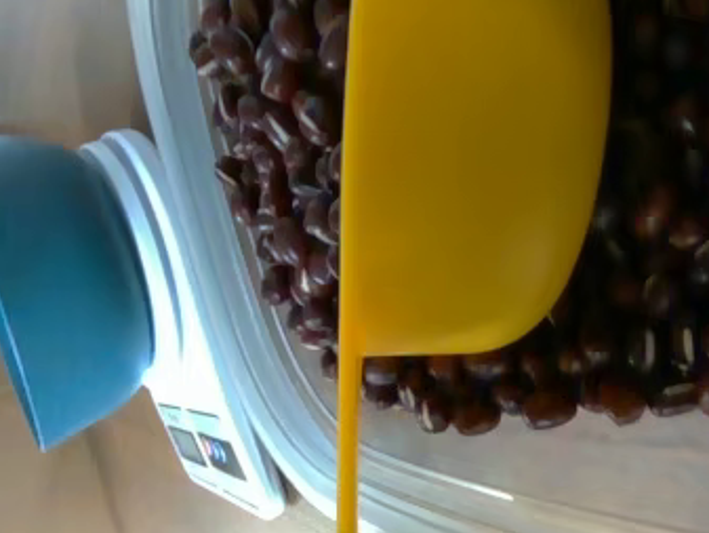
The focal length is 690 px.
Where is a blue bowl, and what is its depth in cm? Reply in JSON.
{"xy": [41, 222], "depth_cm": 30.3}
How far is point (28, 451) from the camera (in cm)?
109.5
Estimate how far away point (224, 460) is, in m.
0.380
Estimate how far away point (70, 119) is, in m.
0.574
